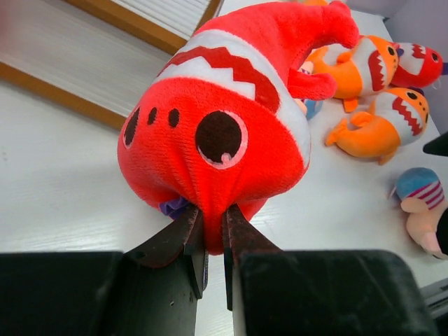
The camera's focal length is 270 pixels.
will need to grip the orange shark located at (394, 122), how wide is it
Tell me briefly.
Something like 9.6 centimetres.
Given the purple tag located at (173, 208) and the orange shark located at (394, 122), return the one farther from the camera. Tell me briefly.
The orange shark is further away.
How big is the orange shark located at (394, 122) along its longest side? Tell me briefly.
close to 18.5 centimetres
